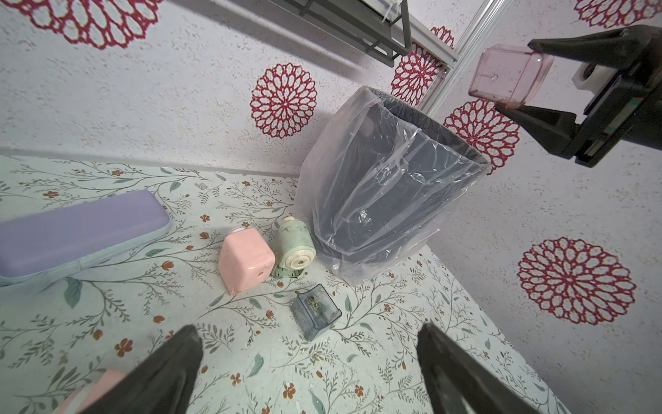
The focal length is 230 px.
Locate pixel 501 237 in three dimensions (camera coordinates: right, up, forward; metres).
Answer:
(0.479, -0.078, 0.591)

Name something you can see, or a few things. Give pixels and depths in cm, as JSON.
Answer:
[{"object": "grey tray", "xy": [315, 312], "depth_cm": 36.2}, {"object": "green sharpener", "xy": [295, 247], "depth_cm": 34.8}, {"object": "pink sharpener", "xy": [246, 264], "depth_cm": 30.1}]

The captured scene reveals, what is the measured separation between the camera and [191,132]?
0.498m

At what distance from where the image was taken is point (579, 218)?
0.484 meters

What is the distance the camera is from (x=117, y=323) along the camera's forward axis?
26.7cm

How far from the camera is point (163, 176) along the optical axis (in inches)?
17.74

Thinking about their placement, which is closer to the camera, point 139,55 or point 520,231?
point 139,55

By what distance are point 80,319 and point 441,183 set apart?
46.0cm

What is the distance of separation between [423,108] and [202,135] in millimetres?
639

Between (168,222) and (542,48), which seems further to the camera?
(168,222)

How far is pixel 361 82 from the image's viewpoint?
587mm

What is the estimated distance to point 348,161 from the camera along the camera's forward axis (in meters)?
0.368

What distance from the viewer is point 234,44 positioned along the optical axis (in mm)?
427

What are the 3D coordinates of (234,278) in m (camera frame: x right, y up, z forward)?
(-0.111, -0.095, 0.320)

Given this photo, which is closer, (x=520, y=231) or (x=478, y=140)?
(x=520, y=231)

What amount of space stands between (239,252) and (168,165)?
0.962 ft

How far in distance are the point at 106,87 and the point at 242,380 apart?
48.3cm

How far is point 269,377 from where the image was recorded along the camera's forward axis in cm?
28.9
